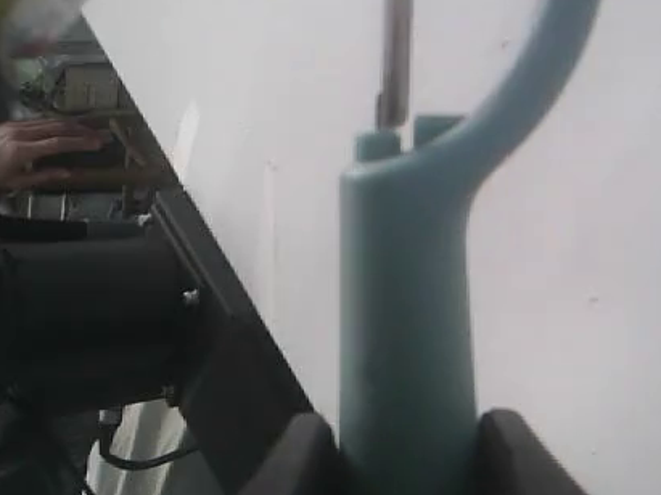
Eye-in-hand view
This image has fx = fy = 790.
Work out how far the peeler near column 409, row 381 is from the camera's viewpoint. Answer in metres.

about 0.102 m

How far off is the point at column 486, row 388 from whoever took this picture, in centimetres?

about 25.6 cm

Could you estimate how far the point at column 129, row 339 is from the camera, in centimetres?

about 42.5 cm

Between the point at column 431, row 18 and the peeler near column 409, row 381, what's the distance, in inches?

about 7.9 in

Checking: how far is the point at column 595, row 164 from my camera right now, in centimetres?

about 21.5 cm

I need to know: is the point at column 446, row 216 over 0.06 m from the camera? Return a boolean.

true

